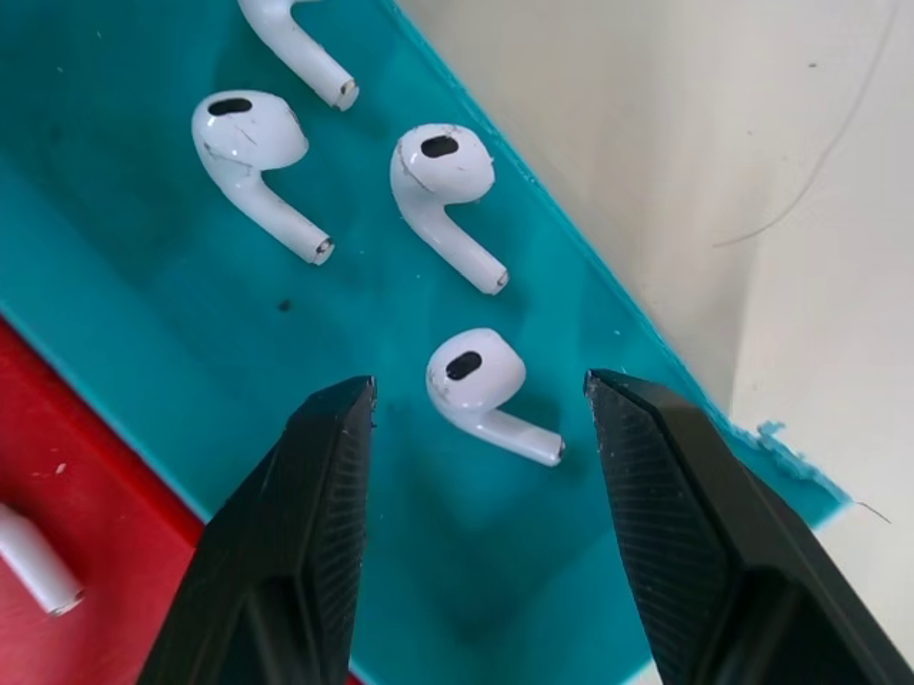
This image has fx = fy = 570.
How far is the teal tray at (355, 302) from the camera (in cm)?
10.9
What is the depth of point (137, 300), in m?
0.108
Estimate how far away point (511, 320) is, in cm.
12.1
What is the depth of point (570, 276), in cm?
12.3
